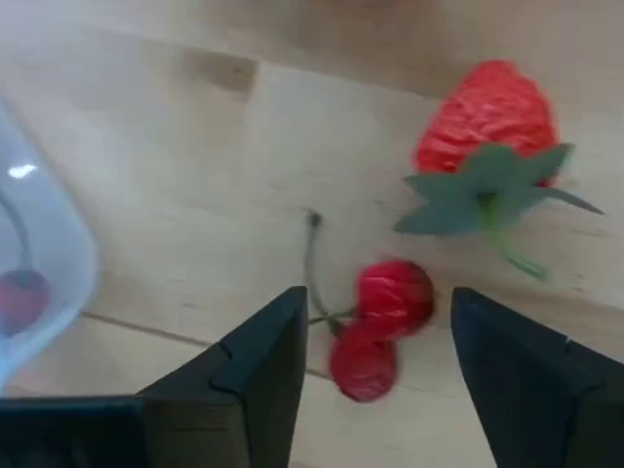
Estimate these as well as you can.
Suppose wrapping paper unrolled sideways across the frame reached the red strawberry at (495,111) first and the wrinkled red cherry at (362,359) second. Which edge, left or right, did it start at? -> Right
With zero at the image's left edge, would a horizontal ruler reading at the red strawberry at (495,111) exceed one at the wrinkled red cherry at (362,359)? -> Yes
